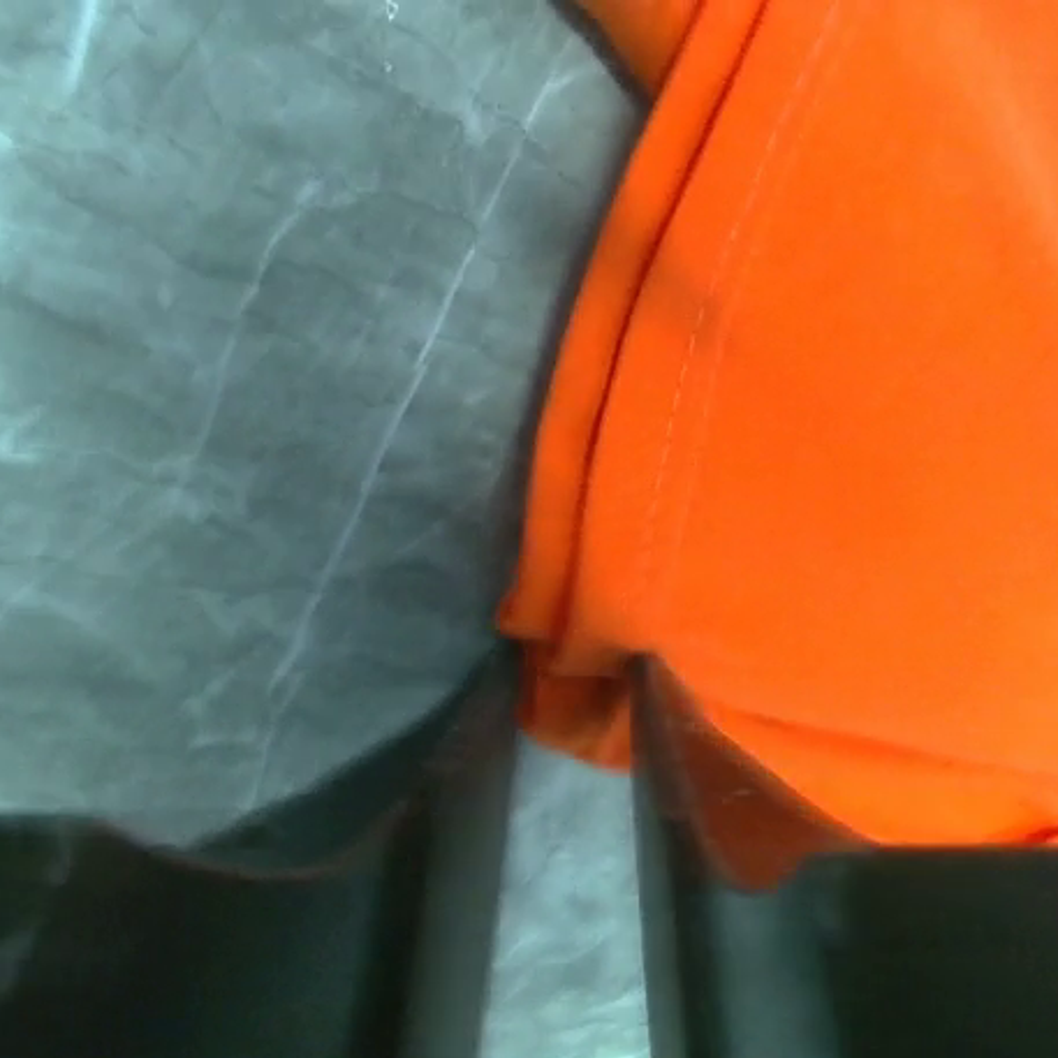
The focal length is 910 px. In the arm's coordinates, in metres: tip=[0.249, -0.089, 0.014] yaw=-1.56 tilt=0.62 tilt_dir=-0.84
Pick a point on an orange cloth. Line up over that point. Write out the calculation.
Orange cloth: at (948, 427)
Going straight down, the gripper lands at: (571, 669)
Gap right in the image ≈ 0.077 m
Gap up in the image ≈ 0.030 m
Image right, in the arm's axes = (cos(yaw), sin(yaw)) = (cos(-1.56), sin(-1.56)) = (0.011, -1.000)
Image up, in the arm's axes = (-sin(yaw), cos(yaw)) = (1.000, 0.011)
Move = gap right × image right + gap up × image up = 0.077 × (0.011, -1.000) + 0.030 × (1.000, 0.011) = (0.031, -0.077) m
New position = tip + move = (0.249, -0.089) + (0.031, -0.077) = (0.280, -0.166) m
Distance to move = √(0.031² + (-0.077)²) = 0.083 m
Lined up before moving (within 0.02 m)? 0.083 ≥ 0.02, so no
